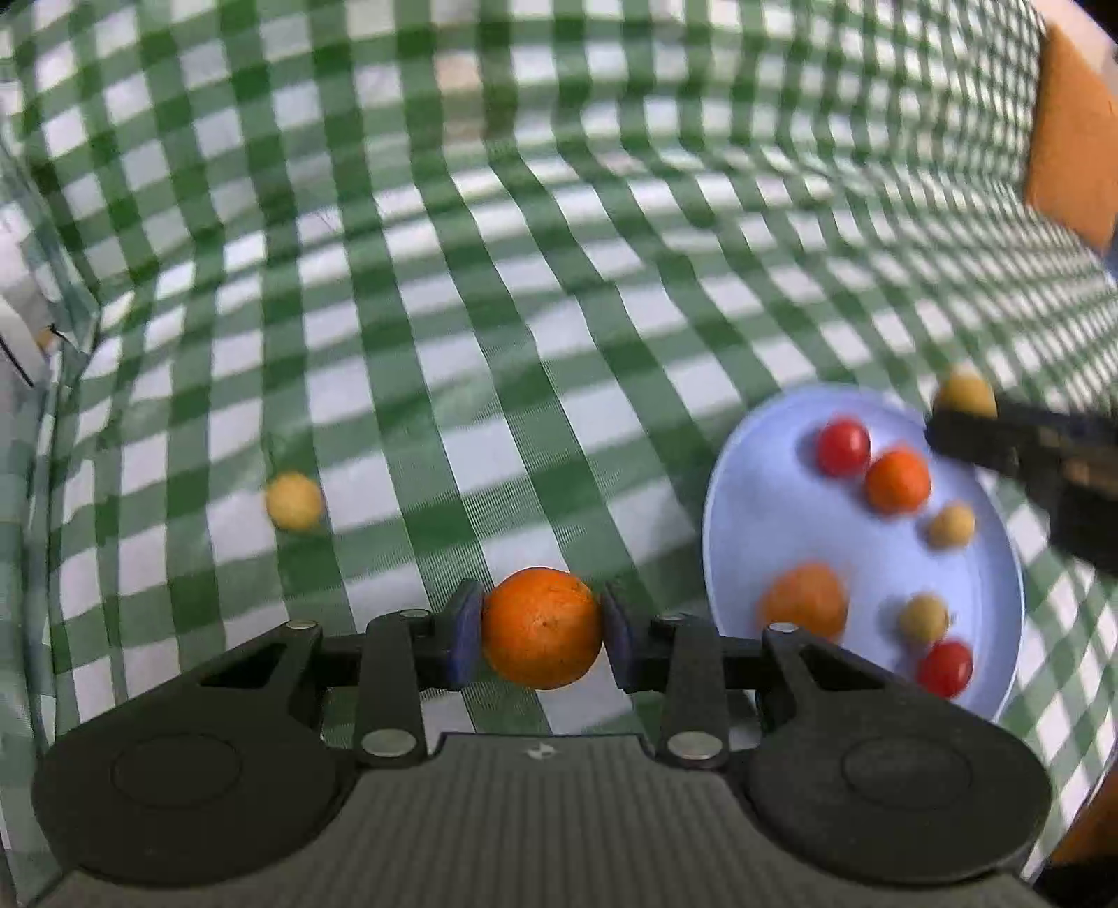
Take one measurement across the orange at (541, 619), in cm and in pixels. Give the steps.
Real size ~ 3.6 cm
Endpoints: (541, 566), (541, 690)
Size in the image = 690 - 566 = 124 px
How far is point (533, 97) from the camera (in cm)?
33.6
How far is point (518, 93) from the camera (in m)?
0.33
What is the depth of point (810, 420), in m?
0.24
